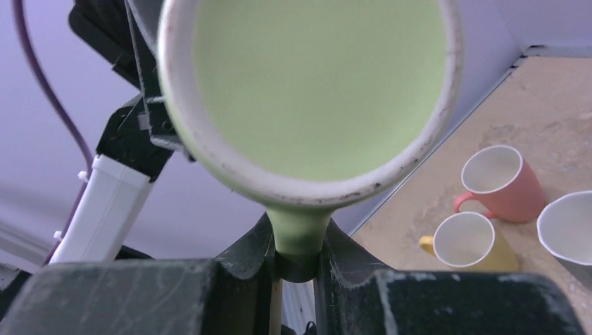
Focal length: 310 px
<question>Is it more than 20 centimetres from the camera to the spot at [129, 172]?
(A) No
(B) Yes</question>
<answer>B</answer>
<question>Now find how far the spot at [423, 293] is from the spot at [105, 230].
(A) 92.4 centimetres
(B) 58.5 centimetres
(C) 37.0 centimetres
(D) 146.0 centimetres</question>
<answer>C</answer>
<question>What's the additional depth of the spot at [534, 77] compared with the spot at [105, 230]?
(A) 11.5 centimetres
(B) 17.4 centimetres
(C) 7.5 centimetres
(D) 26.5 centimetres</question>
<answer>D</answer>
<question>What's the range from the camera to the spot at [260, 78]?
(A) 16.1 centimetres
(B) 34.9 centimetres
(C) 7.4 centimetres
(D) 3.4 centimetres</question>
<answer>C</answer>
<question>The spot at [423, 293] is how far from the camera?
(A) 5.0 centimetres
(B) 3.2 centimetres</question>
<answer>B</answer>
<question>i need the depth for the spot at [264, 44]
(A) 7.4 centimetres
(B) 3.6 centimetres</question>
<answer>A</answer>
